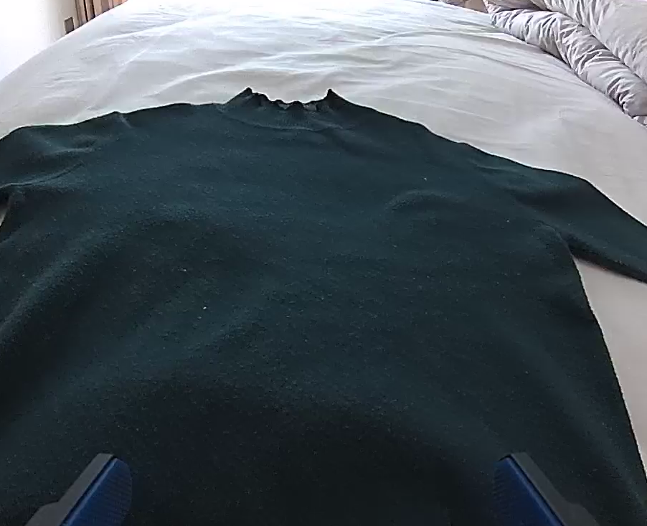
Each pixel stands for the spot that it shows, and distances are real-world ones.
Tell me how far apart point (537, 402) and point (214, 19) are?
96.0 cm

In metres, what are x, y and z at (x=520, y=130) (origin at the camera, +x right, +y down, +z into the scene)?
(0.269, -0.190, 0.549)

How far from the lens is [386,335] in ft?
0.837

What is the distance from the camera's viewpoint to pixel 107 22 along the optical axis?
86.4 cm

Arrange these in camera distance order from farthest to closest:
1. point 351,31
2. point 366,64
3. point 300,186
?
point 351,31
point 366,64
point 300,186

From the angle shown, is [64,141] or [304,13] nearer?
[64,141]

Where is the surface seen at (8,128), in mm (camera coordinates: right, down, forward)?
(-402, -192, 447)

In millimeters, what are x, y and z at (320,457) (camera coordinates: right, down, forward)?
(-1, 91, 192)

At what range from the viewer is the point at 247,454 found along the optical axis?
0.188 meters

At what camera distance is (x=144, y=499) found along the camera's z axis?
0.166 meters

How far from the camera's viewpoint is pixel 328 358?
236mm

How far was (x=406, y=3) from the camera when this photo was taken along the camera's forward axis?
1261mm

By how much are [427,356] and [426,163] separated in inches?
9.55

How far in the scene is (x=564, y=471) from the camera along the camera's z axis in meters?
0.200

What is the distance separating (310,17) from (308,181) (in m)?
0.738

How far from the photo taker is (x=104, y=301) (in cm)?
24.7

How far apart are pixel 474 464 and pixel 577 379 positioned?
10.5 cm

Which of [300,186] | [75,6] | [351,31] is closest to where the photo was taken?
[300,186]

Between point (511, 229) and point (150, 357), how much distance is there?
29.6cm

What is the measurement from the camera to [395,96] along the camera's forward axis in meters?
0.561

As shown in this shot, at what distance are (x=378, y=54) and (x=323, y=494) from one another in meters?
0.719

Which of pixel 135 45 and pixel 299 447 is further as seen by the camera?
pixel 135 45

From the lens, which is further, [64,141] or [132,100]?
[132,100]
